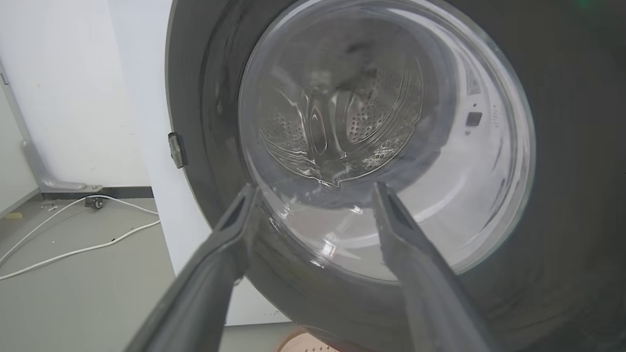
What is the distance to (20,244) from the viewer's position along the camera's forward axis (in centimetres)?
85.2

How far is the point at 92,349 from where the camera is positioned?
1.911 feet

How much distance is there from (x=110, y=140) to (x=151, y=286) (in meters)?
0.56

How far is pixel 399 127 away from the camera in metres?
0.47

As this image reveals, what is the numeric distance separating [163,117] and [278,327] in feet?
1.62

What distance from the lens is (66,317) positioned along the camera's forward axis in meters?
0.65

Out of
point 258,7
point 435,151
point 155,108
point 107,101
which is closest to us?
point 258,7

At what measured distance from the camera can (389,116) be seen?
1.504ft

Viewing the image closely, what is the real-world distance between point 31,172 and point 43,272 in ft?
1.38

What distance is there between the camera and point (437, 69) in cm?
39.9

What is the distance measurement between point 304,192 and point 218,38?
268 mm

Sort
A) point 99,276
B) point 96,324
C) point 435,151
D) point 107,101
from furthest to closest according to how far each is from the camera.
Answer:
point 107,101
point 99,276
point 96,324
point 435,151

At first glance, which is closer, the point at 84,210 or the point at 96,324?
the point at 96,324

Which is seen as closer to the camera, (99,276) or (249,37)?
(249,37)

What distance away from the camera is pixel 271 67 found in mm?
392

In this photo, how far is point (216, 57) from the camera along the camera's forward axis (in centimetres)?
33.4

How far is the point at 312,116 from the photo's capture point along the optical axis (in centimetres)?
45.4

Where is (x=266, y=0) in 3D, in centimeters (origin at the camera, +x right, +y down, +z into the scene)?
(-5.4, -20.1, 32.0)

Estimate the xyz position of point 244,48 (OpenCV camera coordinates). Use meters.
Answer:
(-0.085, -0.159, 0.352)

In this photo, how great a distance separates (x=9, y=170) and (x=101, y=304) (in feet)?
1.97

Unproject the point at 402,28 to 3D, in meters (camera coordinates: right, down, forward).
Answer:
(0.118, -0.195, 0.366)

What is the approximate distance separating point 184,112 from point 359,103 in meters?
0.25

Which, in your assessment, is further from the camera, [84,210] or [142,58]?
[84,210]
